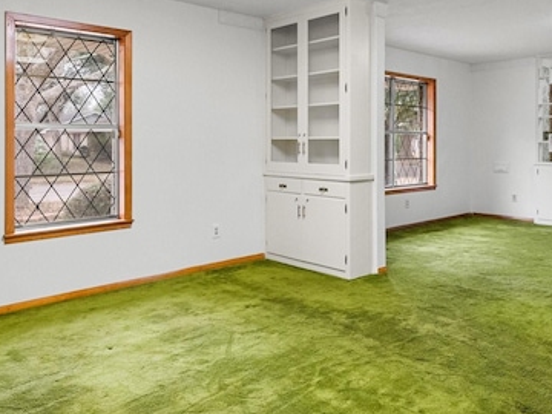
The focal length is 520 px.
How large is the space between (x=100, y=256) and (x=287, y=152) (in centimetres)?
210

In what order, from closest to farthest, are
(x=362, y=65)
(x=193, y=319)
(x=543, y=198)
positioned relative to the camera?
(x=193, y=319), (x=362, y=65), (x=543, y=198)

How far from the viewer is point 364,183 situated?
15.7 feet

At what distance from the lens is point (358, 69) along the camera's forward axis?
182 inches

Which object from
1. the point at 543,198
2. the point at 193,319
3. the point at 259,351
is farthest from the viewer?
the point at 543,198

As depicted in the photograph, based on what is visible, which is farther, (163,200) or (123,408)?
(163,200)

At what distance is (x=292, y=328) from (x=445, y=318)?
1.08 m

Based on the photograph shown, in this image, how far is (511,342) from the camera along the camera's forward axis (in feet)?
10.4

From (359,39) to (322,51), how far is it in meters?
0.47

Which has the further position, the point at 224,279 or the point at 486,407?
the point at 224,279

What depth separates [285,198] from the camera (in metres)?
5.35

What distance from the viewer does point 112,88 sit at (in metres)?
4.63

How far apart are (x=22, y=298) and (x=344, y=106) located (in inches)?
119

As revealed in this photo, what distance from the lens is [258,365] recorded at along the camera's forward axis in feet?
9.88

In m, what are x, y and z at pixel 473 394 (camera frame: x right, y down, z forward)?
(0.97, 0.91, 2.55)

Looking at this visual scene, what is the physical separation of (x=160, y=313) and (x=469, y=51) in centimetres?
570

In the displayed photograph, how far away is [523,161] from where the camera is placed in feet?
25.5

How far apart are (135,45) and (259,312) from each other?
8.35ft

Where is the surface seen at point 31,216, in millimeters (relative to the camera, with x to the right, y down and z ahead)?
(-1938, 57, 4392)

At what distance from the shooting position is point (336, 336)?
3.39m

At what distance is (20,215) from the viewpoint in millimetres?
4328

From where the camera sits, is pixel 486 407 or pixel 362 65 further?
pixel 362 65

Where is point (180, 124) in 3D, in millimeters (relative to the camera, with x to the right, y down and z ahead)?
(-887, -784, 4919)
